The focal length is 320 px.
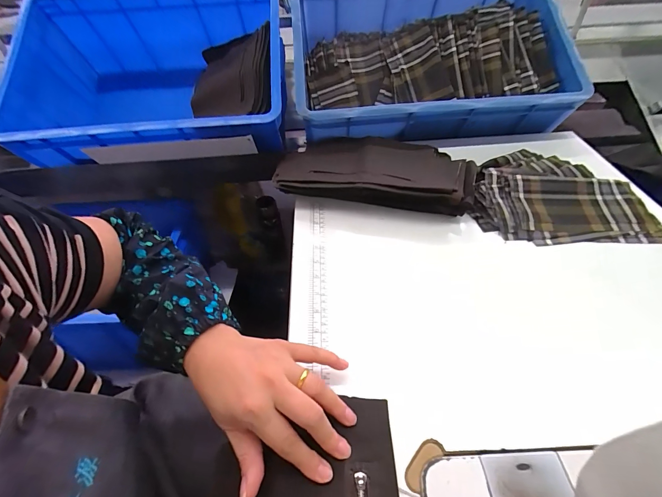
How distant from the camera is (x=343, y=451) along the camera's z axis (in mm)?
270

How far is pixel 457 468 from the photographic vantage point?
0.878 feet

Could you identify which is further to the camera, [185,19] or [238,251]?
[238,251]

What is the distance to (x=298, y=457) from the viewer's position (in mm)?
256

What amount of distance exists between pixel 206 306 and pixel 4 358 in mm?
143

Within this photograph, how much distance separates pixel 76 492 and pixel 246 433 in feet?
0.38

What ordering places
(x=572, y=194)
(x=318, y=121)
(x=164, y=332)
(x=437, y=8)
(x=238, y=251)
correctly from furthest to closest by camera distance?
(x=238, y=251) > (x=437, y=8) > (x=318, y=121) > (x=572, y=194) > (x=164, y=332)

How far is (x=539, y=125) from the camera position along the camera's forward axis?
25.73 inches

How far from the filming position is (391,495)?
0.25m

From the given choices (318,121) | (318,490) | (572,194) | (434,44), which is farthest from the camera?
(434,44)

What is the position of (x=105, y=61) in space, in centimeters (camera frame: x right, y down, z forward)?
(-53.6, -44.6, 74.9)

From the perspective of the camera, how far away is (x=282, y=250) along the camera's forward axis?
102.3cm

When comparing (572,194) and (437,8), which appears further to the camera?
(437,8)

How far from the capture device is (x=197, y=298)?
31.8 cm

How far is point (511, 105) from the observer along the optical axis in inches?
22.92

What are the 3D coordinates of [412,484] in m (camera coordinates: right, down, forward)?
(0.067, 0.192, 0.261)

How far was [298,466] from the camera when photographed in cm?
25.5

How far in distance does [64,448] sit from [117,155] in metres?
0.51

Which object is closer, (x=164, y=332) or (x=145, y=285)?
(x=164, y=332)

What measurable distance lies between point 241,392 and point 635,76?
1.22m

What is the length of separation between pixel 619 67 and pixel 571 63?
0.42m

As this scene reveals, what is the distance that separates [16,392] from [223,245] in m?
0.79

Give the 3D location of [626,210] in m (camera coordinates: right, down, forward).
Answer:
(0.419, -0.055, 0.457)
